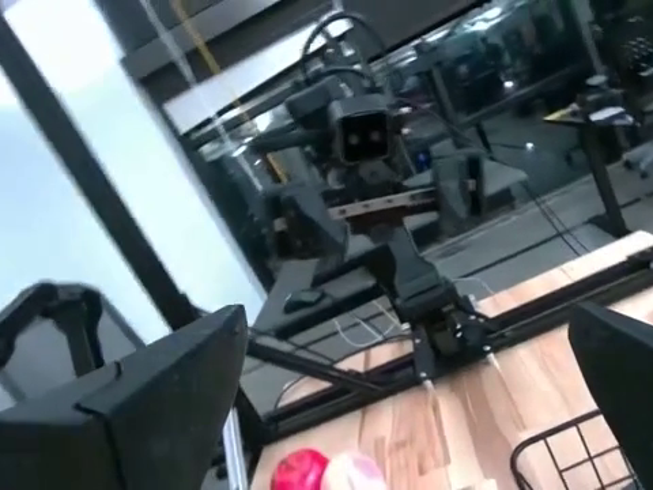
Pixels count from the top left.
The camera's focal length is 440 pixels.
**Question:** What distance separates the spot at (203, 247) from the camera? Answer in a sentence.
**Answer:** The camera is separated from the spot at (203, 247) by 354.2 cm.

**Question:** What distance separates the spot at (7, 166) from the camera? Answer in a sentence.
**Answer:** The camera is separated from the spot at (7, 166) by 259.1 cm.

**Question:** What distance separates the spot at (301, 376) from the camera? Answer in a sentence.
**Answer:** The camera is separated from the spot at (301, 376) by 89.0 cm.

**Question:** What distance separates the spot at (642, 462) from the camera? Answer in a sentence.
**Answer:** The camera is separated from the spot at (642, 462) by 7.6 cm.

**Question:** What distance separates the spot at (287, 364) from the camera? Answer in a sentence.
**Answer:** The camera is separated from the spot at (287, 364) by 71.5 cm.

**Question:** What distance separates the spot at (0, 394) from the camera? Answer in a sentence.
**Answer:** The camera is separated from the spot at (0, 394) by 171.3 cm.

